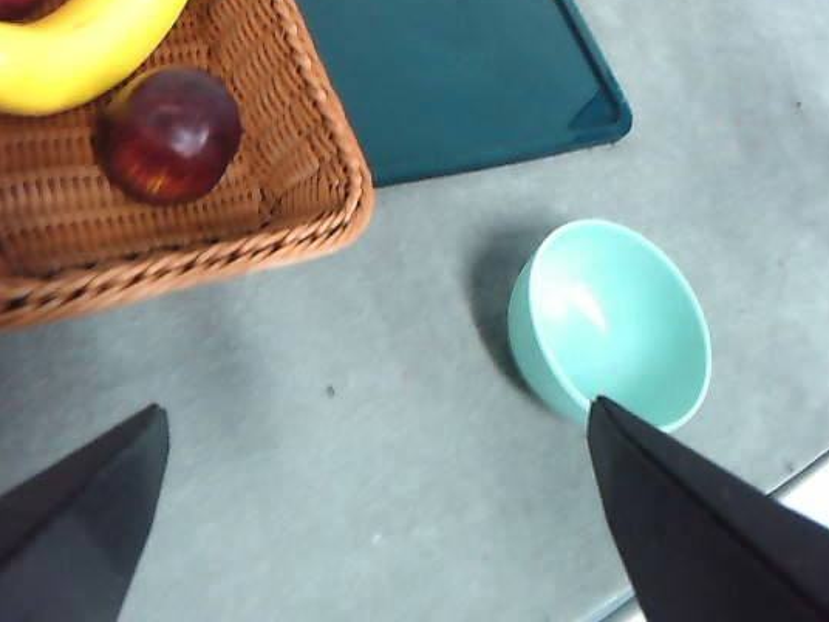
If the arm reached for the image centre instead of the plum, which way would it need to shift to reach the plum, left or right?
left

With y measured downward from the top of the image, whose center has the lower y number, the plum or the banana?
the banana

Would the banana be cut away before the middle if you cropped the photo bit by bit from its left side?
yes

